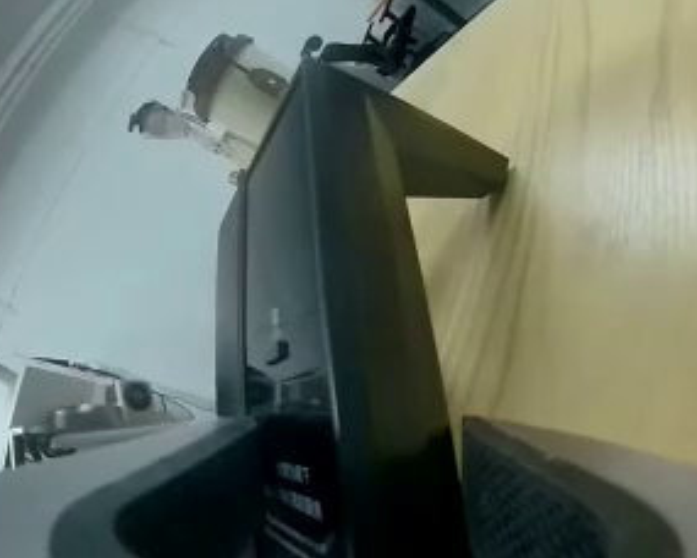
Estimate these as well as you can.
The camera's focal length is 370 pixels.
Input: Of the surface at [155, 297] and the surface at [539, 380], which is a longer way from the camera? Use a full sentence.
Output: Checking the surface at [155, 297] against the surface at [539, 380], the farther from the camera turns out to be the surface at [155, 297].
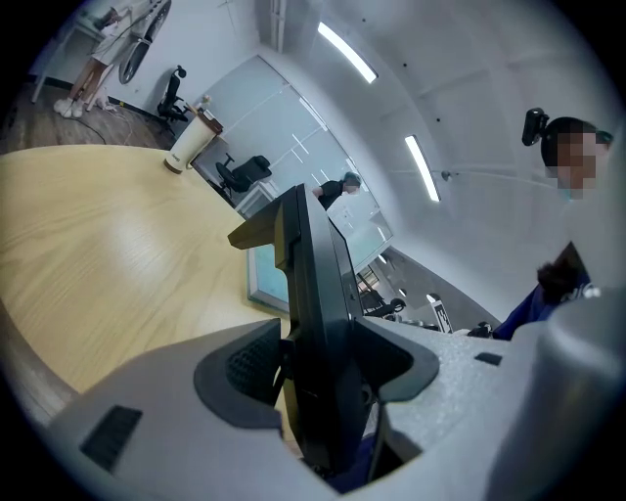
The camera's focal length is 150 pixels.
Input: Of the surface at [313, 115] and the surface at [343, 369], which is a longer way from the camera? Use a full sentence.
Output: Checking the surface at [313, 115] against the surface at [343, 369], the farther from the camera turns out to be the surface at [313, 115].
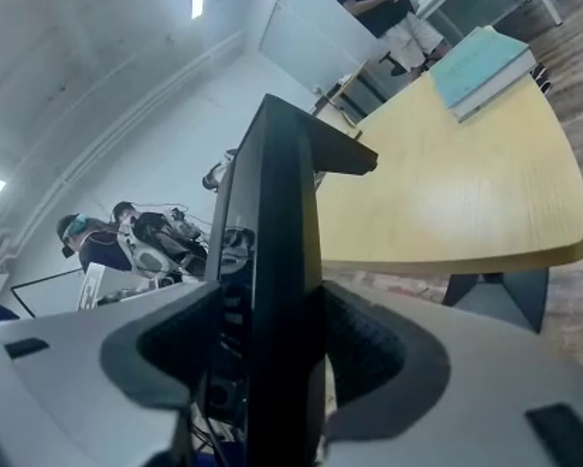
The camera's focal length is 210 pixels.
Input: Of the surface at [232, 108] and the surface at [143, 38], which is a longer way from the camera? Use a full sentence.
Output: Checking the surface at [232, 108] against the surface at [143, 38], the farther from the camera turns out to be the surface at [232, 108].
